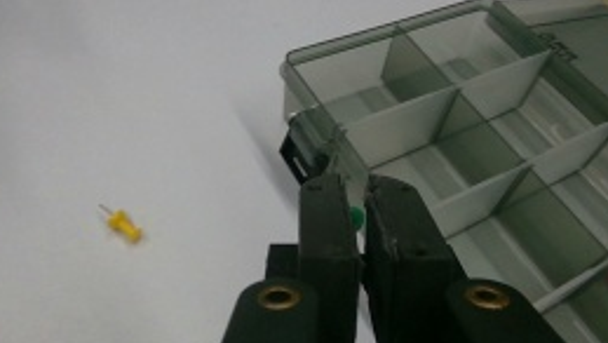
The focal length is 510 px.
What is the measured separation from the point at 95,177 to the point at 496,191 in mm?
178

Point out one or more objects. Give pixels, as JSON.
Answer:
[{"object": "green pushpin", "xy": [355, 219]}]

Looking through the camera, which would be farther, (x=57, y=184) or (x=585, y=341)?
(x=57, y=184)

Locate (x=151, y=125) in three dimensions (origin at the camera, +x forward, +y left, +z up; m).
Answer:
(0.256, 0.076, 0.023)

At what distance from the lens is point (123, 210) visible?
0.226 metres

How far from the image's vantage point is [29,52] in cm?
27.7

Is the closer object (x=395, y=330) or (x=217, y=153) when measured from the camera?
(x=395, y=330)

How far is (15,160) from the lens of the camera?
0.772ft

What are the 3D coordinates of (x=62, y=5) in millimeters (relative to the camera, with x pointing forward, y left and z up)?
(301, 141, 97)

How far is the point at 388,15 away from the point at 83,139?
0.199 m

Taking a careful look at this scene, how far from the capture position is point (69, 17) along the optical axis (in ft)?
0.973

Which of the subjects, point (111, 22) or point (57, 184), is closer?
point (57, 184)

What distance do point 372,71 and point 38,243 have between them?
0.180 meters

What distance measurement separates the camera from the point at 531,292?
218 mm

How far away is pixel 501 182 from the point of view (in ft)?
0.676

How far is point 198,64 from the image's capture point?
285 millimetres

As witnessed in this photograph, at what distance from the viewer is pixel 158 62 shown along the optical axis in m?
0.282

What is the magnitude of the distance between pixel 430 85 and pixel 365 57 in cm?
3.7
